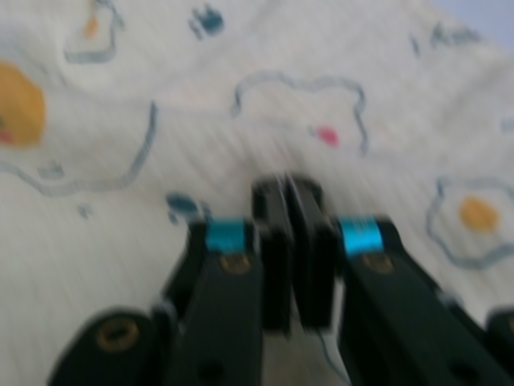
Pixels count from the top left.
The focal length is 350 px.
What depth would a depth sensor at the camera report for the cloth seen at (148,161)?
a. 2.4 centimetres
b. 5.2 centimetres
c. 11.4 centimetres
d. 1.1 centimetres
c. 11.4 centimetres
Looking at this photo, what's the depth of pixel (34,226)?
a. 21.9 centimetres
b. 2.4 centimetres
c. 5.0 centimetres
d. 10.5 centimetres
d. 10.5 centimetres
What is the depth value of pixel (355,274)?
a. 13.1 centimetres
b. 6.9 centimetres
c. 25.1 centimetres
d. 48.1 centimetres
b. 6.9 centimetres
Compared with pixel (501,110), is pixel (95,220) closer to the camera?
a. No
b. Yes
b. Yes
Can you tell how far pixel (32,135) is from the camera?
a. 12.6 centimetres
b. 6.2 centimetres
a. 12.6 centimetres
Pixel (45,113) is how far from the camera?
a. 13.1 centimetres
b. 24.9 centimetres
a. 13.1 centimetres
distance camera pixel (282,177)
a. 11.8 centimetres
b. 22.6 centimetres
a. 11.8 centimetres
